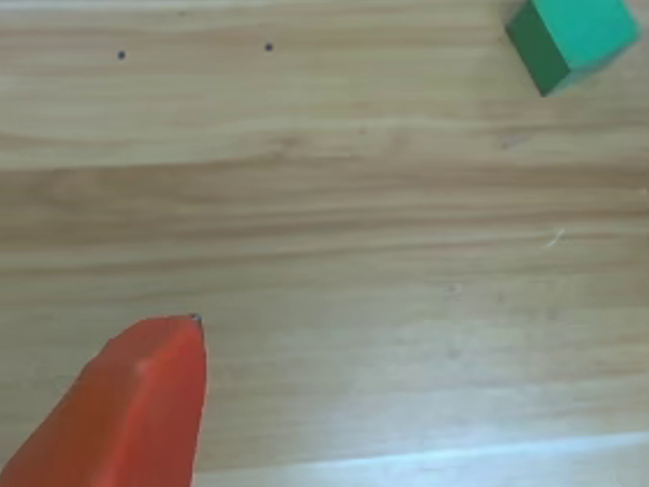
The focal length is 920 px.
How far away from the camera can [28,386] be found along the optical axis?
0.407 meters

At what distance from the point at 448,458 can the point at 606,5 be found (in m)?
0.220

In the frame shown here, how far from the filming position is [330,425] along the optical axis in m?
0.414

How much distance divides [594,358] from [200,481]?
192 mm

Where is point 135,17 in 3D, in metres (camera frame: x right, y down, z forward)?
(-0.086, -0.104, 0.436)

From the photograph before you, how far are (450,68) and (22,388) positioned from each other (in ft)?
0.804

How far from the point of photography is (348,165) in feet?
1.421

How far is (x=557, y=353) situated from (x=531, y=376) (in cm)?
1.7

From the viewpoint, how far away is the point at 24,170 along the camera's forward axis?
0.422 meters

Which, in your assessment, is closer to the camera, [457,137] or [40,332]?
[40,332]

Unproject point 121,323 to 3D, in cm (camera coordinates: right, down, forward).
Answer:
(-8.9, 3.6, 41.4)

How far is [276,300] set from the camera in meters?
0.421

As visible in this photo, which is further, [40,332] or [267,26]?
[267,26]

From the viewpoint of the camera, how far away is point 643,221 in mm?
440

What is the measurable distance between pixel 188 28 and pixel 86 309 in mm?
137

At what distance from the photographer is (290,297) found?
0.422 meters

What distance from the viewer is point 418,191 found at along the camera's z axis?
1.423 feet

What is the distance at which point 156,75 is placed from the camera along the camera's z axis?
433 mm

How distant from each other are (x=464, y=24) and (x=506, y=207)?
9.3 centimetres

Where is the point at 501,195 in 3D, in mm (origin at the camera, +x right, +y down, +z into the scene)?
(86, -23, 436)
